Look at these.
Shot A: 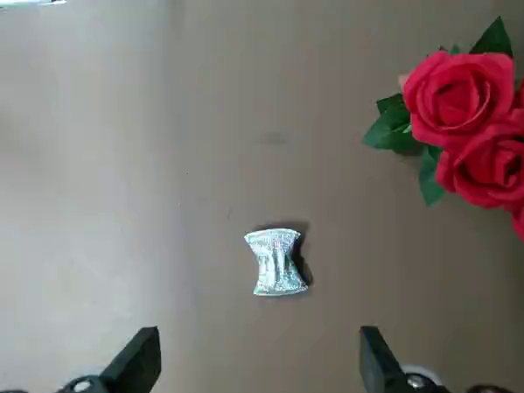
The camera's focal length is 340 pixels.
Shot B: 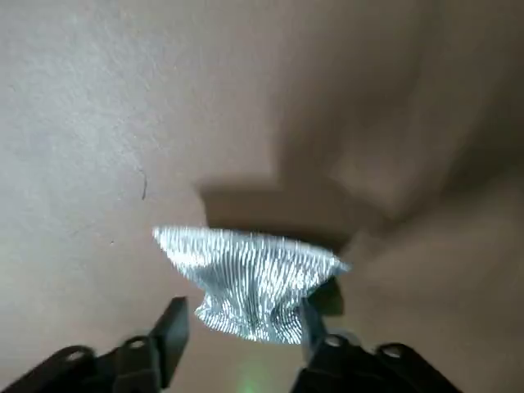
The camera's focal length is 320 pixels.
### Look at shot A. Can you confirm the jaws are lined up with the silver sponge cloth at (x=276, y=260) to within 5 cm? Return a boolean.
false

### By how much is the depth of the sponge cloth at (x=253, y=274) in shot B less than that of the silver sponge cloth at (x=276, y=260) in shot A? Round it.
43 cm

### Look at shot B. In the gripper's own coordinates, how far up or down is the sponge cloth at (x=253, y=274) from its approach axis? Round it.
2 cm up

